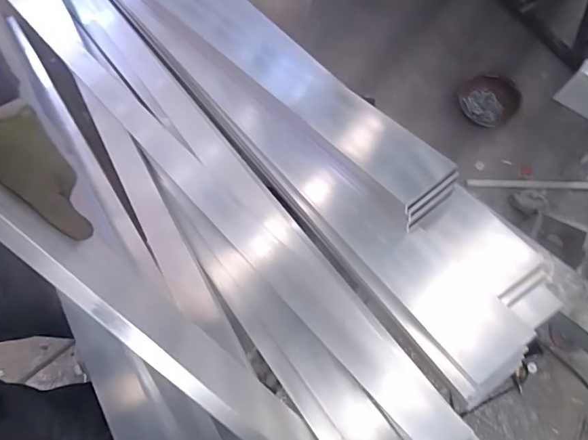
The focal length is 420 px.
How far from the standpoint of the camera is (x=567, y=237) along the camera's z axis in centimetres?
112.9

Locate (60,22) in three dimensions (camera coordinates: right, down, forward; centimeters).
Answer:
(-75.9, -64.3, 140.1)

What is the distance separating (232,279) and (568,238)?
950 millimetres

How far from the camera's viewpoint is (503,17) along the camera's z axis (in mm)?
1400

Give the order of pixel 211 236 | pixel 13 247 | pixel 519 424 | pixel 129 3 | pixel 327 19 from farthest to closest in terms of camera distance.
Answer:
pixel 327 19
pixel 129 3
pixel 519 424
pixel 211 236
pixel 13 247

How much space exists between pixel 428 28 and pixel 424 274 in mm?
1146

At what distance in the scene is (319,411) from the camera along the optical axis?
60.4 cm

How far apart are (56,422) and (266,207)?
47.1 centimetres

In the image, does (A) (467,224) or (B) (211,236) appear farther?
(B) (211,236)

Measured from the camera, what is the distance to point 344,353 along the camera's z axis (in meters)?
0.58

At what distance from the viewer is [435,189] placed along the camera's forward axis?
581 mm

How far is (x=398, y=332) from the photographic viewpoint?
1.925ft

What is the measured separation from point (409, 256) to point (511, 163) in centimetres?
86.3

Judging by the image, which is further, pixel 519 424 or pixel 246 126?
pixel 519 424

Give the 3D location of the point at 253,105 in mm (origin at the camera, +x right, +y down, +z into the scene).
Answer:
(-76, -219, 802)

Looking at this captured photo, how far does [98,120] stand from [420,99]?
0.95 meters

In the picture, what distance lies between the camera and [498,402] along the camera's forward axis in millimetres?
1082

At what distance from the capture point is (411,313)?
567 millimetres

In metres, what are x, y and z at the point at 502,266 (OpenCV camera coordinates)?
(0.291, 0.065, 0.574)

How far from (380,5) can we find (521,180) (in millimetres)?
801

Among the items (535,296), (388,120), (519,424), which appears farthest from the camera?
(519,424)

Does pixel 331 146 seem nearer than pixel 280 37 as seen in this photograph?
Yes

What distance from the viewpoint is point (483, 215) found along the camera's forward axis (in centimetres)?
61.3
